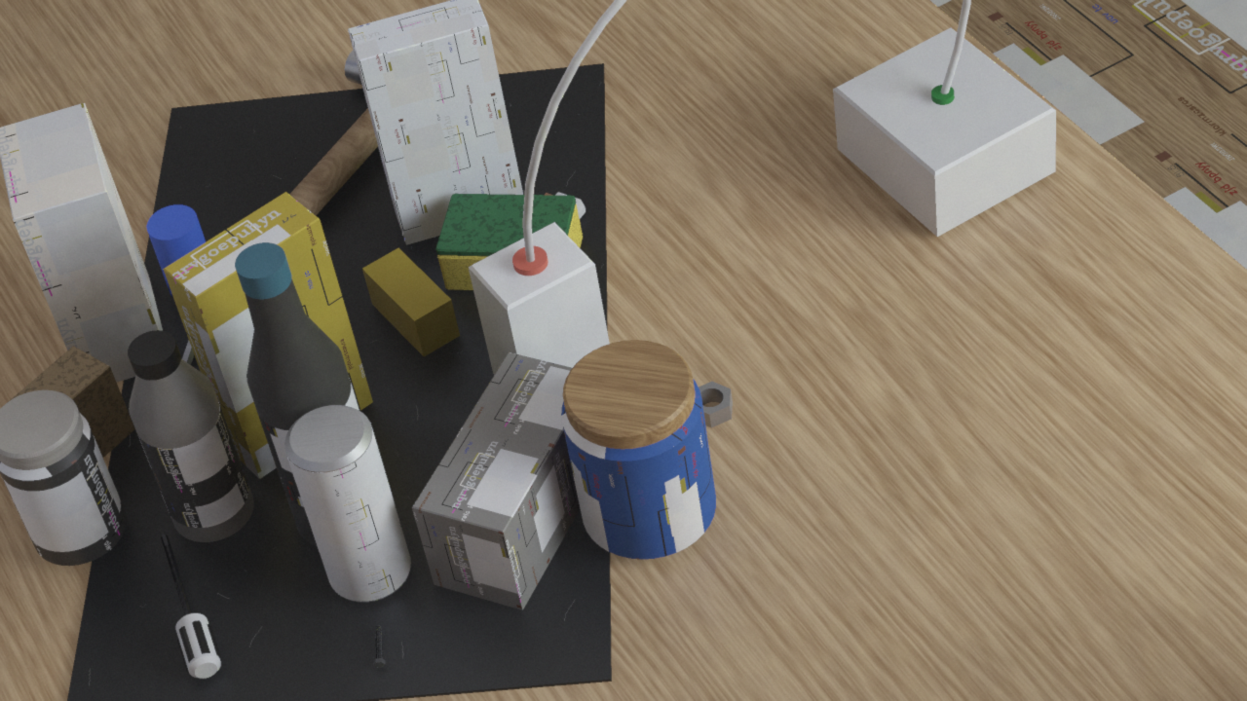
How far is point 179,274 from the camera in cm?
150.4

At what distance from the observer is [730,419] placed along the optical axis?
5.249 feet

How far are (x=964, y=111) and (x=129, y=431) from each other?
24.17 inches

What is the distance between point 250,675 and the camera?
1.50 meters

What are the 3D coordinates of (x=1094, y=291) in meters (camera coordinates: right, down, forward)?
(0.317, -0.040, 1.640)

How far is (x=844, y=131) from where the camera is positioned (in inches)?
68.47

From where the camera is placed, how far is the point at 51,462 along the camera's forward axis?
4.945ft

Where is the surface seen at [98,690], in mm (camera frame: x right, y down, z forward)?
(-325, 211, 1507)

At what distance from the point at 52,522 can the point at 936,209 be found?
2.051 feet

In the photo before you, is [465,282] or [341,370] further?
[465,282]

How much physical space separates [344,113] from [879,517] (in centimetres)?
57.6

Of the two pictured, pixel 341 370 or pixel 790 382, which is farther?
pixel 790 382

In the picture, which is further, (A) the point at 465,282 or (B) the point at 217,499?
(A) the point at 465,282

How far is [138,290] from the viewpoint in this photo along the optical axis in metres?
1.64

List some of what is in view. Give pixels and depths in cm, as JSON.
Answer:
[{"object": "box", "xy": [435, 110], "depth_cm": 167.4}, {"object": "jar", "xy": [58, 479], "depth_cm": 151.5}]

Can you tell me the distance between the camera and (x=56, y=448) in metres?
1.50

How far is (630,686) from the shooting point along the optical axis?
1463mm

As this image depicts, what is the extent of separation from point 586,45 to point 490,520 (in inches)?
11.38
